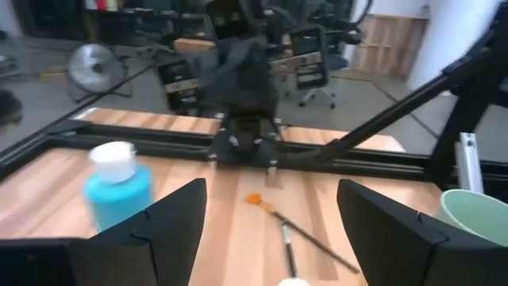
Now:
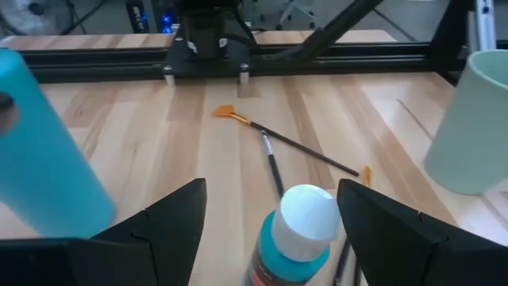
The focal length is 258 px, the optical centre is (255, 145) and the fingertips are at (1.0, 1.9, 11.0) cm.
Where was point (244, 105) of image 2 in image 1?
[270, 194]
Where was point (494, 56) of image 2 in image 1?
[461, 196]
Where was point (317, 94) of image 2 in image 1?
[329, 191]
